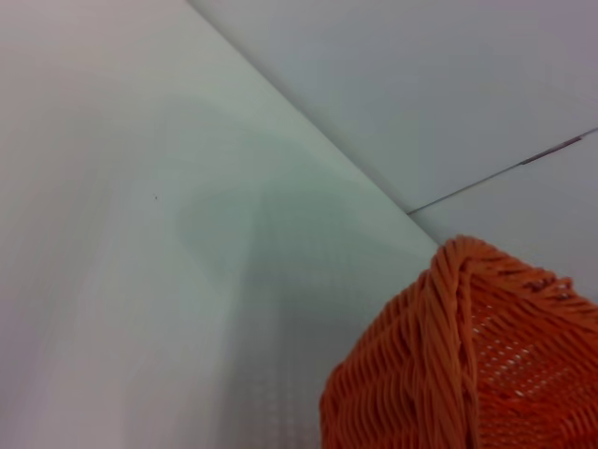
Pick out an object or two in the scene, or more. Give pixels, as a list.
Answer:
- orange basket [467,365]

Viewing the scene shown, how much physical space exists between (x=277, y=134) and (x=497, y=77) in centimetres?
16.1

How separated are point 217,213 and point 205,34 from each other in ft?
0.458

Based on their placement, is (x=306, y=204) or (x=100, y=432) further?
(x=306, y=204)

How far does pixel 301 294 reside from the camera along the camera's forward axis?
0.361 meters

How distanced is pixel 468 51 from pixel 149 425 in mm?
314

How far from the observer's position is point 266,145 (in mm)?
395

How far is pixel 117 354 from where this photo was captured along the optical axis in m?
0.250

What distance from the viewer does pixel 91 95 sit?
0.297 meters

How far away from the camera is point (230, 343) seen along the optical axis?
0.987ft

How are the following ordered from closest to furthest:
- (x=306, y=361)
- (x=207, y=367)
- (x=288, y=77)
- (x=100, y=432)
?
(x=100, y=432)
(x=207, y=367)
(x=306, y=361)
(x=288, y=77)

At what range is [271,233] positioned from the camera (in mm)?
362

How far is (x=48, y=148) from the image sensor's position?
265 mm

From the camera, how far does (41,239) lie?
9.64 inches

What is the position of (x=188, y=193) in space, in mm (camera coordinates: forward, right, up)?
(321, -59, 19)

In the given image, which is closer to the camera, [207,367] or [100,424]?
[100,424]

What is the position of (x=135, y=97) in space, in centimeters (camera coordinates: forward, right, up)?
(32.1, -8.8, 7.3)

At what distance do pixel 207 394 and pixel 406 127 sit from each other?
27.0 cm
